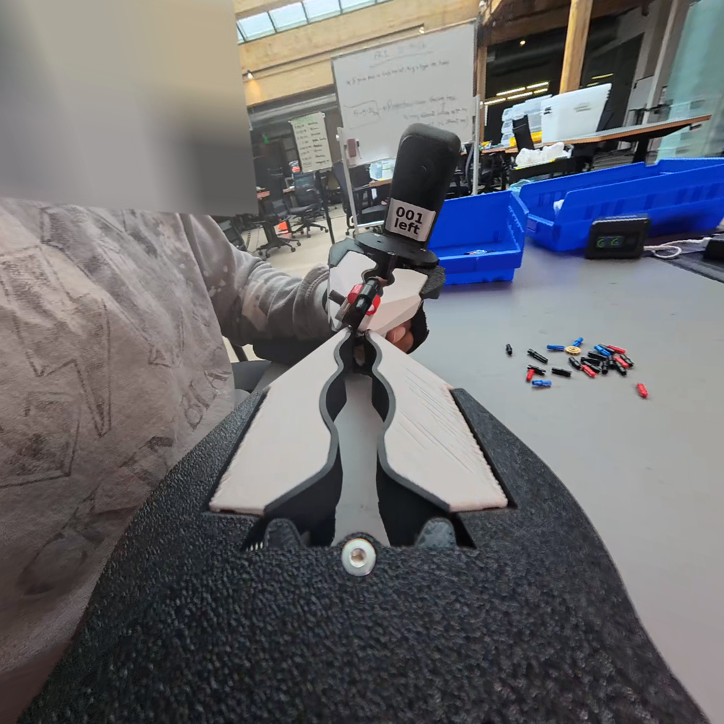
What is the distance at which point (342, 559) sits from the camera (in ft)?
0.169

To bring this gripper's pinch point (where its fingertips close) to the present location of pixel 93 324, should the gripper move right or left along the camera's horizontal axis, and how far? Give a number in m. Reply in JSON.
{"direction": "left", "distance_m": 0.160}

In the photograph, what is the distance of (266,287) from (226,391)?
186 millimetres

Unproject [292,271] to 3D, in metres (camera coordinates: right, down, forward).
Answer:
(-0.824, -1.080, 3.619)

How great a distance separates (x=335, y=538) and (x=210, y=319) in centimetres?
23.6

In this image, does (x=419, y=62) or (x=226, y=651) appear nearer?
(x=226, y=651)

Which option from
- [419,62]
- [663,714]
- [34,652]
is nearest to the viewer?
[663,714]

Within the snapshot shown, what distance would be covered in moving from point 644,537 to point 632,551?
1.2 cm

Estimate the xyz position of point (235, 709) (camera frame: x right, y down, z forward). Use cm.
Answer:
(-1.6, 4.3, 3.7)

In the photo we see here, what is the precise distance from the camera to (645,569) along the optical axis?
0.156 m

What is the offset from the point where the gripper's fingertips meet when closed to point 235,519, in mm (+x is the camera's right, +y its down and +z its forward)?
(-26, 46, -91)

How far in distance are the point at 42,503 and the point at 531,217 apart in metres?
0.797

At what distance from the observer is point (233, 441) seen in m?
0.078

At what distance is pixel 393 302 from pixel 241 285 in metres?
0.312

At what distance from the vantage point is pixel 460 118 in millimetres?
2059

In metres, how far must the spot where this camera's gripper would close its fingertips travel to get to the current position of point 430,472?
0.093

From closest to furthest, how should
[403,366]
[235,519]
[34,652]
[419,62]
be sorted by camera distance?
[235,519] < [403,366] < [34,652] < [419,62]

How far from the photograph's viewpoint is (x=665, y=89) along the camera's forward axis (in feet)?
14.136

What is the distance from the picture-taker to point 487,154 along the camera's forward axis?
16.047 ft

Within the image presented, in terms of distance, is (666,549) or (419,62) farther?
(419,62)

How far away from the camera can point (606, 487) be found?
194 mm

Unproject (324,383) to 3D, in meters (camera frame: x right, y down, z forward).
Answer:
(-0.012, 0.007, 0.098)

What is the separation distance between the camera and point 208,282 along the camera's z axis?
382 mm

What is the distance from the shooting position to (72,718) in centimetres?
3.7

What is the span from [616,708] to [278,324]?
1.360 feet

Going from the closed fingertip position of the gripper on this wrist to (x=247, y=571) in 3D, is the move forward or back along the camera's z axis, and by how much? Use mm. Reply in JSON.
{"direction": "back", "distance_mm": 103}

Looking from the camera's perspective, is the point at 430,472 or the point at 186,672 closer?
the point at 186,672
